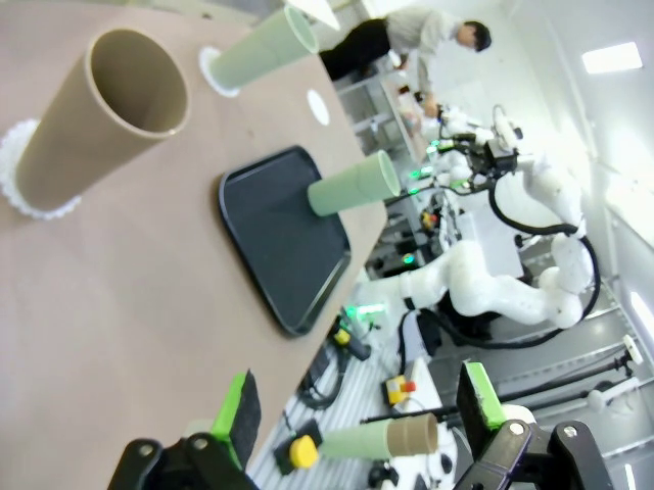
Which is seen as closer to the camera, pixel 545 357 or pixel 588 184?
pixel 545 357

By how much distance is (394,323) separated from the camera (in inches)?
43.02

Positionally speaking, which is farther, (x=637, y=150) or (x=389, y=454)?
(x=637, y=150)

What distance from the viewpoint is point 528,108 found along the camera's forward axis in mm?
4168

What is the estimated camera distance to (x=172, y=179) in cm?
41.3

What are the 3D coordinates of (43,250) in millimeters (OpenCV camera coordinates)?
(-237, -1, 251)

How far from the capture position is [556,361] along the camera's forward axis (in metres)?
3.141

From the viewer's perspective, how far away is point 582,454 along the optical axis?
8.0 cm

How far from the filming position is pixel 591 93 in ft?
9.442

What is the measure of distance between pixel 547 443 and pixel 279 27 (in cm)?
54.8

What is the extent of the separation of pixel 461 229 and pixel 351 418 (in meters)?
2.075

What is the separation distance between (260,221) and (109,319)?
29.2 centimetres

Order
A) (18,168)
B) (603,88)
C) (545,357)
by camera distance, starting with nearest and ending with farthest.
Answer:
(18,168) → (603,88) → (545,357)

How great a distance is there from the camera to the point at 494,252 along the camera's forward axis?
95.40 inches

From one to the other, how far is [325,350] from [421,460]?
0.585m

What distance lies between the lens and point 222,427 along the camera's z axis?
10.6 cm

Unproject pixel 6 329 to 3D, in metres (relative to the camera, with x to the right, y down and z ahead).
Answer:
(-0.242, 0.059, 0.204)

